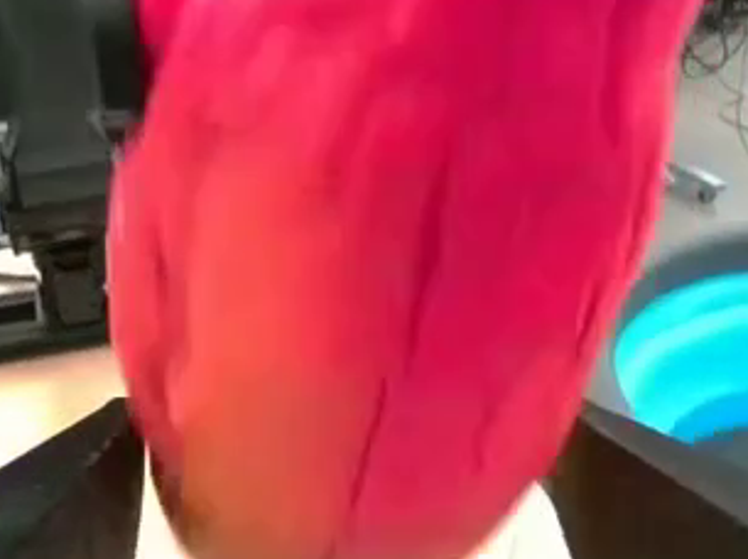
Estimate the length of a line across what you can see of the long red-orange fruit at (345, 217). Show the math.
Real size ≈ 5.1 cm
Endpoints: (115, 205), (649, 233)
Apparent size = √((649 − 115)² + (233 − 205)²) = 535 px
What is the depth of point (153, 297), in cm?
7.9
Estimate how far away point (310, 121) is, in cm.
6.4
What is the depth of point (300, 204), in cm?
6.7
